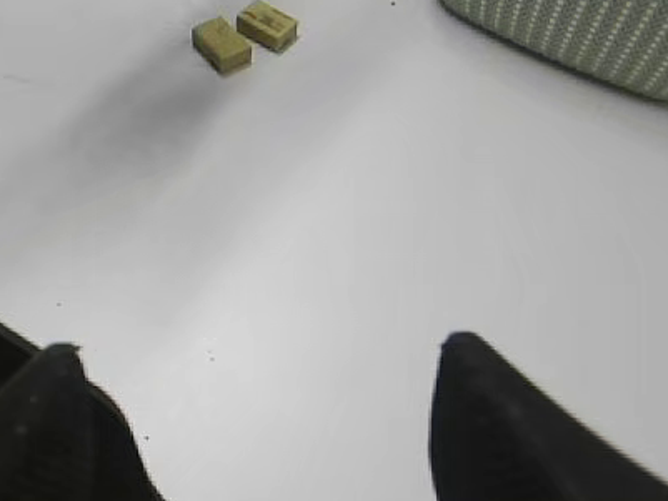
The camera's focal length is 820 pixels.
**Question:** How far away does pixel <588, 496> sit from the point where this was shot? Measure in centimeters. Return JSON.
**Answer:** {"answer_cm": 8.1}

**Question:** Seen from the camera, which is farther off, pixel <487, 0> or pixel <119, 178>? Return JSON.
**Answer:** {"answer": "pixel <487, 0>"}

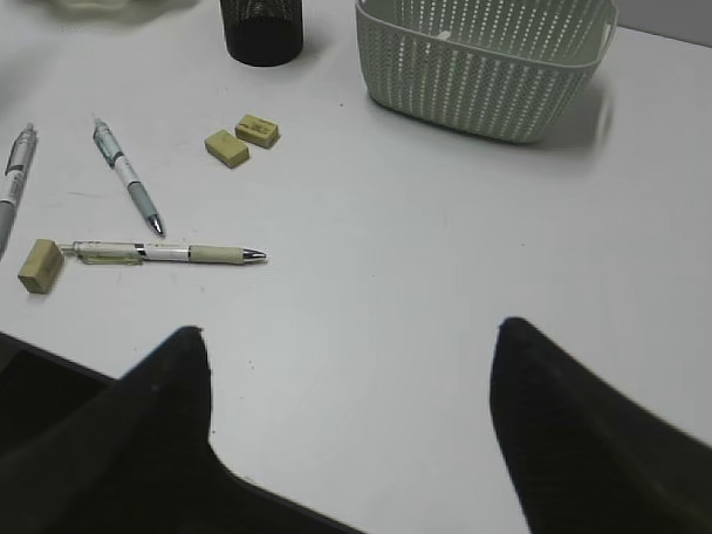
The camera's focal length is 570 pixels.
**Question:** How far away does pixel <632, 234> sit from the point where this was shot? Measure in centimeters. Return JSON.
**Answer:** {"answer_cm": 44.9}

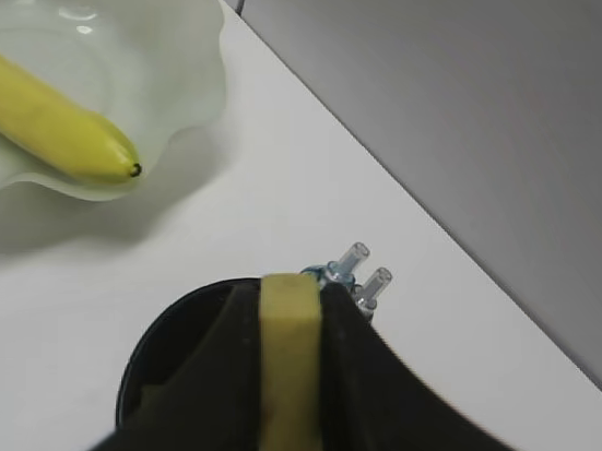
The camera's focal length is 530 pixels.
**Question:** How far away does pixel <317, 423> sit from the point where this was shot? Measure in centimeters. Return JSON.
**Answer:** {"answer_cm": 10.8}

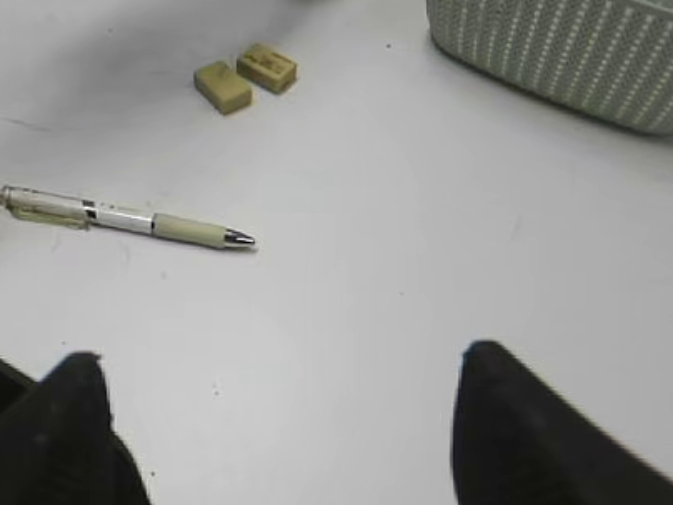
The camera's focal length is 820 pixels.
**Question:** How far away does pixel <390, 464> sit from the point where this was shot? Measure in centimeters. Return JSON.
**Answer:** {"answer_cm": 36.3}

